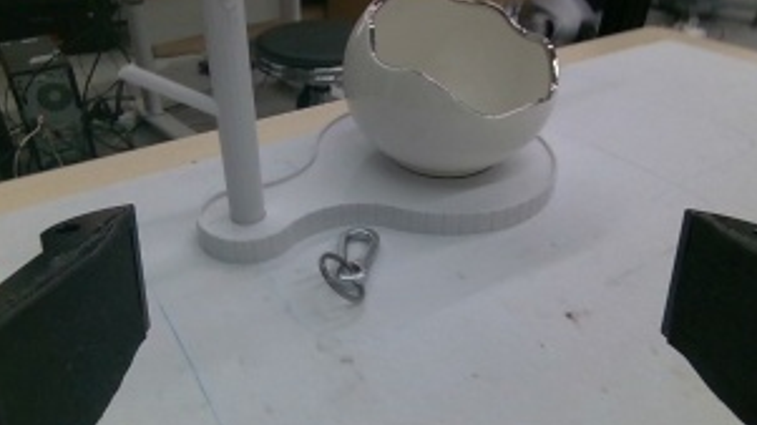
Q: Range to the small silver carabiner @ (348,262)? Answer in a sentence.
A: The depth at the small silver carabiner @ (348,262) is 29.6 cm.
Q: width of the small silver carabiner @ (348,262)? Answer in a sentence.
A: The width across the small silver carabiner @ (348,262) works out to 2.5 cm.
